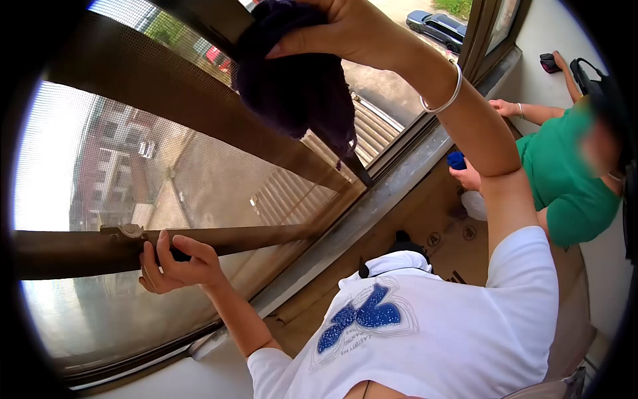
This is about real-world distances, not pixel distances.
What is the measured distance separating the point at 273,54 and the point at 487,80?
1.031m

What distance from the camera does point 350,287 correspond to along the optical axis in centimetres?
45.6

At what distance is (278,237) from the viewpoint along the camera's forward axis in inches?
17.38

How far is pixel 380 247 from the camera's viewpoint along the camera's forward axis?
1404 mm

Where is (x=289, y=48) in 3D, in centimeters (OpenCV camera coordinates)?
(-2.5, -10.6, 10.0)

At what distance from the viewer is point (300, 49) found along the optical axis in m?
0.103

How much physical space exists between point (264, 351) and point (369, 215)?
584mm

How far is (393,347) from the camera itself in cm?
18.9

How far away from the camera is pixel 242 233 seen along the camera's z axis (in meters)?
0.356

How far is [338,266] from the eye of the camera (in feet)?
4.854

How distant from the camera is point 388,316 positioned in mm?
245

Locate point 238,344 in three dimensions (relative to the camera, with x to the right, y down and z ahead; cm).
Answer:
(-17.1, 25.5, 30.6)

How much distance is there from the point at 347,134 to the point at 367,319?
246 millimetres

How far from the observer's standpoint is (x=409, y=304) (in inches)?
9.44

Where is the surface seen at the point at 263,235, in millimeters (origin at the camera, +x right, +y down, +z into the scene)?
(-128, 47, 393)
